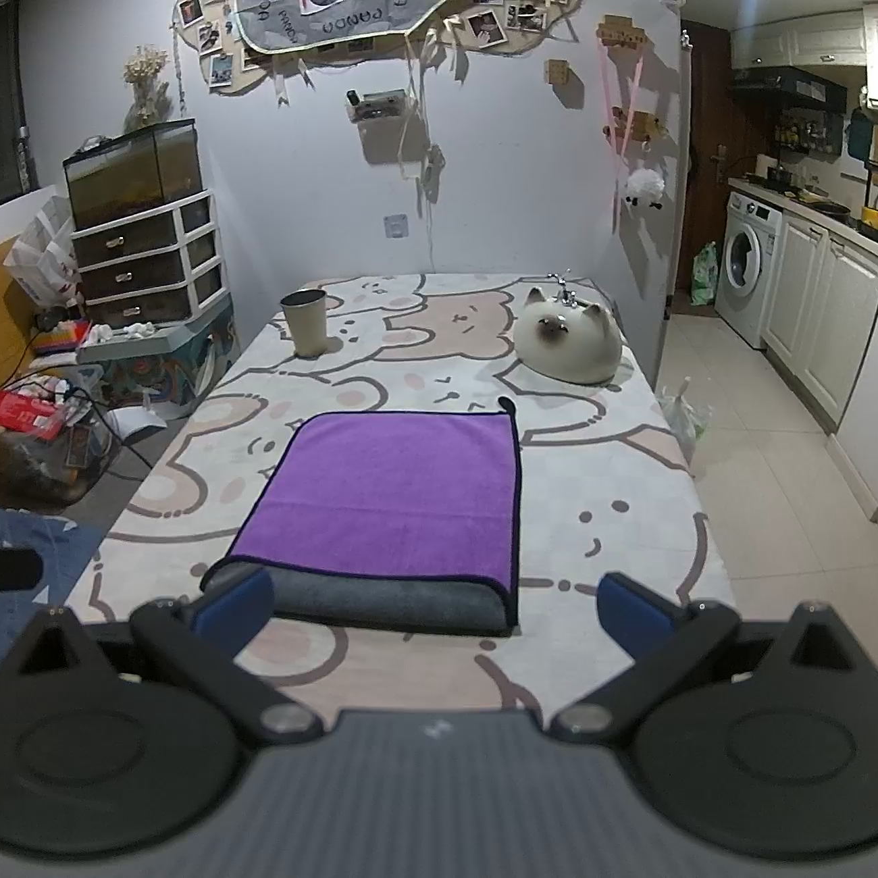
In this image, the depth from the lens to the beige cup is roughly 31.2 in.
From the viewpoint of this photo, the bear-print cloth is 21.4 in away.
